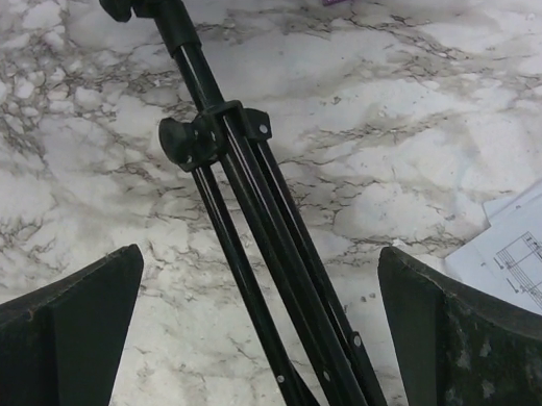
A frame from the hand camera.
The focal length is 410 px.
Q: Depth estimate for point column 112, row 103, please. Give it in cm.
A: roughly 42 cm
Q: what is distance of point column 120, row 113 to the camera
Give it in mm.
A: roughly 418 mm
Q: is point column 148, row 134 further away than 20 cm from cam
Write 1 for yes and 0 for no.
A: 1
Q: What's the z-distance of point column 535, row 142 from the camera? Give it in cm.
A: roughly 30 cm
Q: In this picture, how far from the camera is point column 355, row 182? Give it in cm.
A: roughly 33 cm
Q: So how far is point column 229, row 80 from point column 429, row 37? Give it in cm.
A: roughly 18 cm
